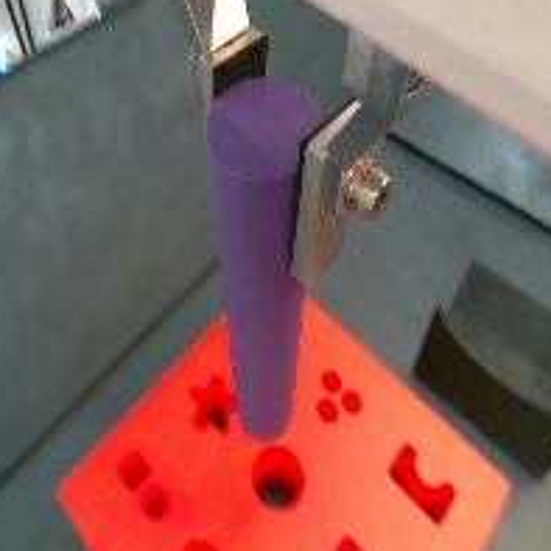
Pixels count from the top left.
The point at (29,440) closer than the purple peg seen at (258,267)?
No
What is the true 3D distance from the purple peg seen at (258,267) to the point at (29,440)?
31.8 cm or so.
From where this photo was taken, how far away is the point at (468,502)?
Its depth is about 30.7 cm.
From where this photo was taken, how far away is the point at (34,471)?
Roughly 35.4 cm from the viewpoint.
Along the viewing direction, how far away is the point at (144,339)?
I'd say 42.6 cm.
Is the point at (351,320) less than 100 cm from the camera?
Yes
